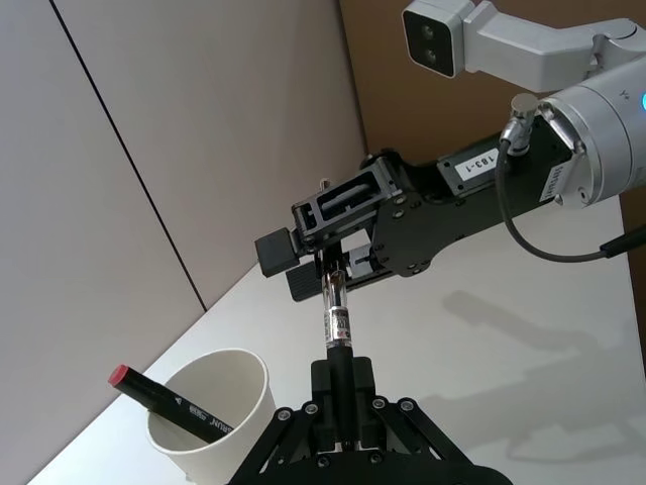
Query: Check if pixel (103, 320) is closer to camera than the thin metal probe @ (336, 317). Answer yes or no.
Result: No
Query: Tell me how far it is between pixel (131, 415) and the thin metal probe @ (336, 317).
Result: 37.5 cm
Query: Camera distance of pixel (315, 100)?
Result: 79.7 cm
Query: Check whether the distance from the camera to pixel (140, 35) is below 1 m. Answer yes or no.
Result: Yes
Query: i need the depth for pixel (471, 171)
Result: 17.4 cm
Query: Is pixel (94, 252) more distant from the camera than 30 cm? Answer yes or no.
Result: Yes
